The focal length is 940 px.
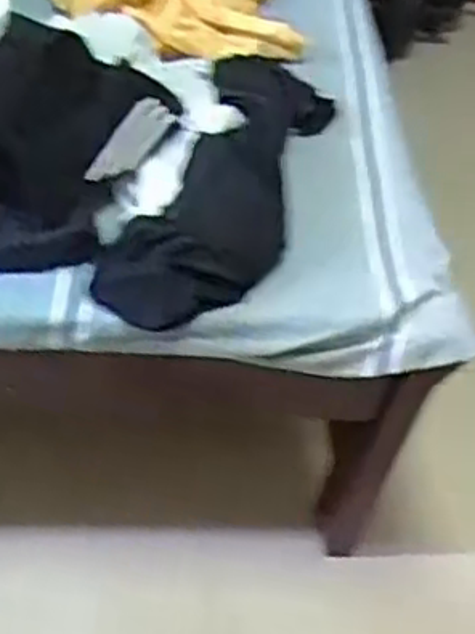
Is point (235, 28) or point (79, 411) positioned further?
point (235, 28)

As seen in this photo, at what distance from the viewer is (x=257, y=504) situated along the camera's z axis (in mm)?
1249

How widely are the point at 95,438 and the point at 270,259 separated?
0.31 metres

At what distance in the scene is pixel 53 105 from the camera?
998mm

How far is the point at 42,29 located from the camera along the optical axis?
40.80 inches

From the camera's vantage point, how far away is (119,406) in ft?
3.41

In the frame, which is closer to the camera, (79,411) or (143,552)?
(79,411)

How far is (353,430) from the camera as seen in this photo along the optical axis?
1.12 metres

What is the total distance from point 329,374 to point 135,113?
366mm

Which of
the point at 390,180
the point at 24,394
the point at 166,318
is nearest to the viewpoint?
the point at 166,318

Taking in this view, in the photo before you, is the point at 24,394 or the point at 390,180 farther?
the point at 390,180

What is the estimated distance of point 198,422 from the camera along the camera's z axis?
42.53 inches

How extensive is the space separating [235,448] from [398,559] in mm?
326

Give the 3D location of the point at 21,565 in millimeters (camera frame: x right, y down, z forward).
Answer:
(-259, 298, 1127)

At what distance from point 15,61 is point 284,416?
1.579 feet

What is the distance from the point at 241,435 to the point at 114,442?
0.15 meters

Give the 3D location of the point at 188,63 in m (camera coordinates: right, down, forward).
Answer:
(-0.060, -0.311, 1.151)

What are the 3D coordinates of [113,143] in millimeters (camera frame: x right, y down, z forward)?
(-133, -185, 1000)

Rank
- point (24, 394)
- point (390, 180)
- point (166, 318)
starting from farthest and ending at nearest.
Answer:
1. point (390, 180)
2. point (24, 394)
3. point (166, 318)

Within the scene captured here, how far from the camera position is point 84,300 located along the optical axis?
911 millimetres

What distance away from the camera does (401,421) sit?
110.2 centimetres

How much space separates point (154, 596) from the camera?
1.15 meters

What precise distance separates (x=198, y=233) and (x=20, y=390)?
0.26 metres
